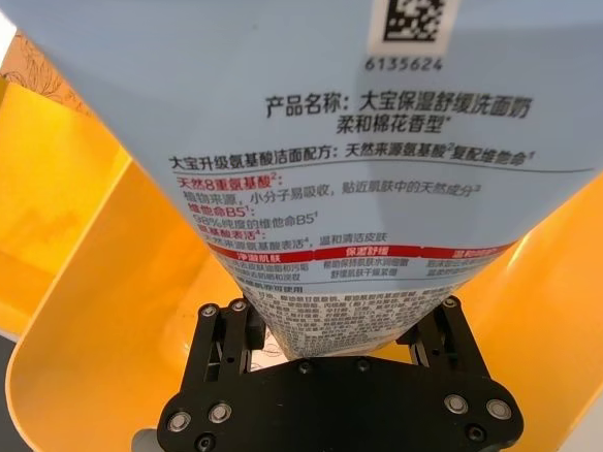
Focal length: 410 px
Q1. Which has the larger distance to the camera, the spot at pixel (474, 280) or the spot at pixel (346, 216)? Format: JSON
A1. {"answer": "spot at pixel (474, 280)"}

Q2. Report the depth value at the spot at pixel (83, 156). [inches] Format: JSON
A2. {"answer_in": 12}

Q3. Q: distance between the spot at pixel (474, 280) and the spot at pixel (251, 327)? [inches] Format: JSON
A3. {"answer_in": 7}

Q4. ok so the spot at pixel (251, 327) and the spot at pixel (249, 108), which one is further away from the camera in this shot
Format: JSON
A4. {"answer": "spot at pixel (251, 327)"}

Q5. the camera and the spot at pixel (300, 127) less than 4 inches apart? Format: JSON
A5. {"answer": true}

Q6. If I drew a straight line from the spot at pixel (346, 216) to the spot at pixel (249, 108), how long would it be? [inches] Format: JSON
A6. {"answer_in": 1}

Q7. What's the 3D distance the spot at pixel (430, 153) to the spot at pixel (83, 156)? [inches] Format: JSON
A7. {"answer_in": 12}

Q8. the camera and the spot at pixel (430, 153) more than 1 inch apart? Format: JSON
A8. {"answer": true}

